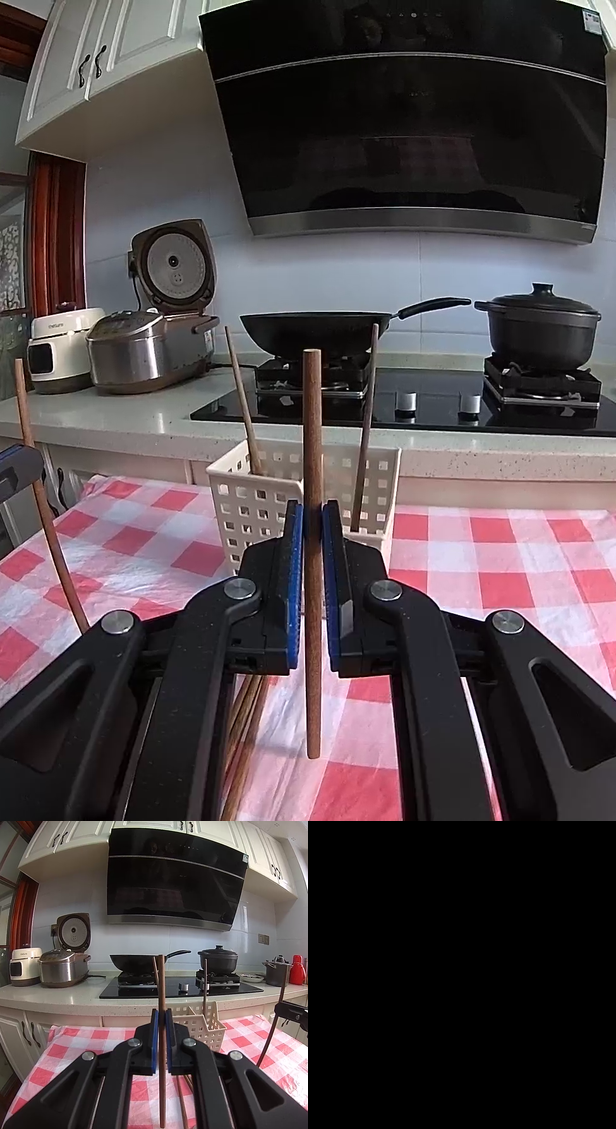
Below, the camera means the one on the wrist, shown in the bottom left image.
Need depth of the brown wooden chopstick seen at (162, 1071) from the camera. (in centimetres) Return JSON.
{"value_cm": 10.3}
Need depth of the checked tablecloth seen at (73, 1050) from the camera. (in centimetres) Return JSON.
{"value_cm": 34.5}
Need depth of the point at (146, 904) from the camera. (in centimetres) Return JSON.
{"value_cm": 86.2}
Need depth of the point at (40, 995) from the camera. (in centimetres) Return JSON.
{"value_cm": 51.9}
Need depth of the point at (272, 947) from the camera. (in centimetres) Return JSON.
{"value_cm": 119.4}
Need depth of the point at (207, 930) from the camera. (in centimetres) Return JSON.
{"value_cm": 108.6}
